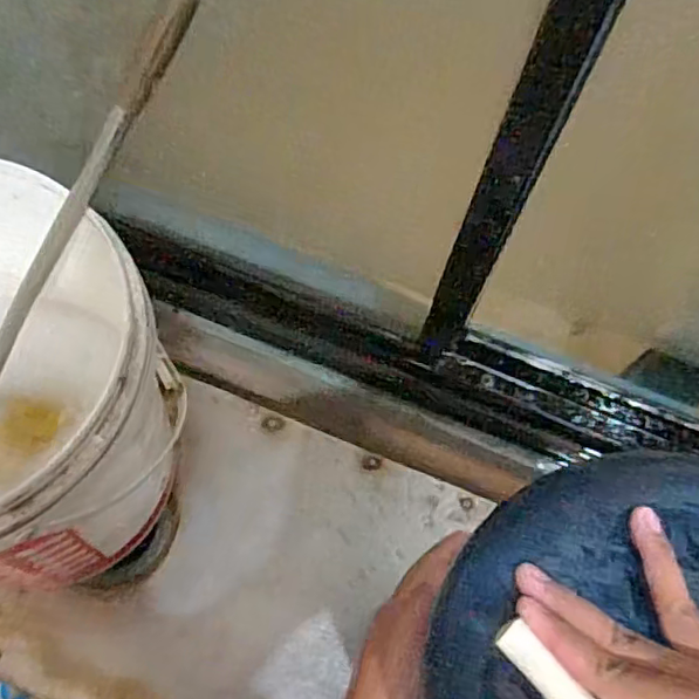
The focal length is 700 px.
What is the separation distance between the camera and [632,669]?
300 mm

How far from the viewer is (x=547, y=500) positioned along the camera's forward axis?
39.2cm

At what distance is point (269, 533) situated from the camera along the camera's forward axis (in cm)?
75.3

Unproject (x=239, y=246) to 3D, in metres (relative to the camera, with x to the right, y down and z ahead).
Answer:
(-0.122, -0.108, 0.785)

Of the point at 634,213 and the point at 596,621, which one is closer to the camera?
the point at 596,621

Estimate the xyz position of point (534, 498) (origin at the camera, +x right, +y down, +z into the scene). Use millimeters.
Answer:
(103, 86, 393)

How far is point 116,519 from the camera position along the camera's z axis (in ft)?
2.178

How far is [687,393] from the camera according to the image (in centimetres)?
88.0

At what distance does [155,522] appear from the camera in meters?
0.731

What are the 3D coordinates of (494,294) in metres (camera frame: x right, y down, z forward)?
(0.220, -0.076, 1.096)

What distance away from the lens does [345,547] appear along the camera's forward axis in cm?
74.3

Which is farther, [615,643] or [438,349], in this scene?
[438,349]

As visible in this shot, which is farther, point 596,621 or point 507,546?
point 507,546

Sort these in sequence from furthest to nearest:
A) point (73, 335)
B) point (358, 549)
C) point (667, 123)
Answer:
point (667, 123), point (358, 549), point (73, 335)

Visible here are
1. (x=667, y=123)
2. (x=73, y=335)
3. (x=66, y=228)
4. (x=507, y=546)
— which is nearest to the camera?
(x=507, y=546)

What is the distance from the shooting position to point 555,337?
1034 mm

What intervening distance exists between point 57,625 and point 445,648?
47.4 centimetres

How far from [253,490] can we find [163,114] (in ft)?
1.295

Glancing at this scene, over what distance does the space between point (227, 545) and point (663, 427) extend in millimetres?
474

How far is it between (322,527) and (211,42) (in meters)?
0.496

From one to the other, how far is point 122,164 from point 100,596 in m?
0.435

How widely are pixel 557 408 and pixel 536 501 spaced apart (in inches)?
15.79

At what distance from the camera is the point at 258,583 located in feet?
2.400
